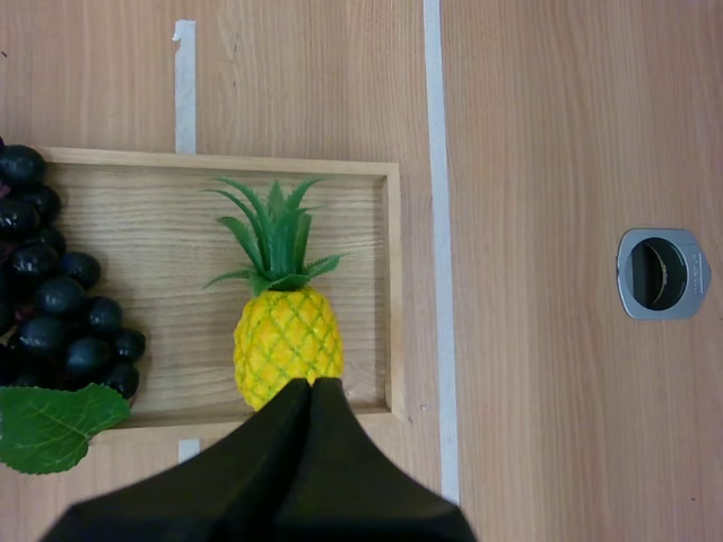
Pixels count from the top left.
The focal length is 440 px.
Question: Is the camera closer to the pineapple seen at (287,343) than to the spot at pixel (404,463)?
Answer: Yes.

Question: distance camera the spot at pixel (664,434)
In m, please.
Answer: Somewhere near 0.324 metres.

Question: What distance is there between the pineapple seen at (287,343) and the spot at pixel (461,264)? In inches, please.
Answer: They're about 5.6 inches apart.

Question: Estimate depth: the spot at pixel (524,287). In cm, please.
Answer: Depth: 30.9 centimetres.

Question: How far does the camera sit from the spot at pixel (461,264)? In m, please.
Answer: About 0.302 metres from the camera.

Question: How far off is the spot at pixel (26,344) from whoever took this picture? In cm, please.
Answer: Close to 19.9 centimetres.

